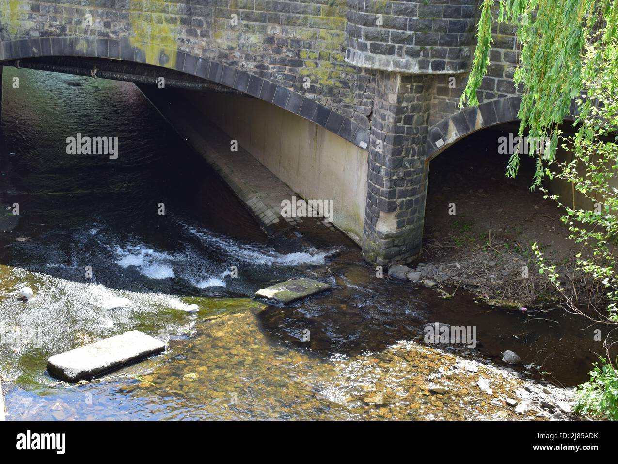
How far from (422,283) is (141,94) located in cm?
1209

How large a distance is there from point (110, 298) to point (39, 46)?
4768mm

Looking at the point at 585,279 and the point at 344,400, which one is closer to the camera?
the point at 344,400

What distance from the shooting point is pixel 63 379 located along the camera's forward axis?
241 inches

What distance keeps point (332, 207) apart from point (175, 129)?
21.8 feet

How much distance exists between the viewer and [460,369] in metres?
6.75

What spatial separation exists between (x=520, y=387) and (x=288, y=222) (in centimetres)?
538

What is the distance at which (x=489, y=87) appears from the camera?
7936 mm

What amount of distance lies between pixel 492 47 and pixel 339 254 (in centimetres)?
376

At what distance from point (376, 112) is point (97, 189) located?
245 inches

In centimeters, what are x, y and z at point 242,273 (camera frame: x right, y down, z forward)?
(-99, 63, 931)

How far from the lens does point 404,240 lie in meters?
9.28

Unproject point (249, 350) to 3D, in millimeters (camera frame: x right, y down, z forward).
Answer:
(-653, 1308, 6869)

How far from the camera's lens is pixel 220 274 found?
9.19 metres

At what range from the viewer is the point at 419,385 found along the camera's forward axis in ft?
21.0

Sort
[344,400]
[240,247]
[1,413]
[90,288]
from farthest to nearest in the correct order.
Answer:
1. [240,247]
2. [90,288]
3. [344,400]
4. [1,413]

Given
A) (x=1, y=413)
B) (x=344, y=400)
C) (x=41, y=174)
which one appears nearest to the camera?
(x=1, y=413)

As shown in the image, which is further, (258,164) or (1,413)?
(258,164)

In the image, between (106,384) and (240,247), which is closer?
(106,384)

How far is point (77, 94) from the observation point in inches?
699

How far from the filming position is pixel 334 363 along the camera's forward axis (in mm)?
6763

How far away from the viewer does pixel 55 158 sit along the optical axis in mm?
13446

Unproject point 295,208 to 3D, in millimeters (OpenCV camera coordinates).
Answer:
(-238, -420, 11343)
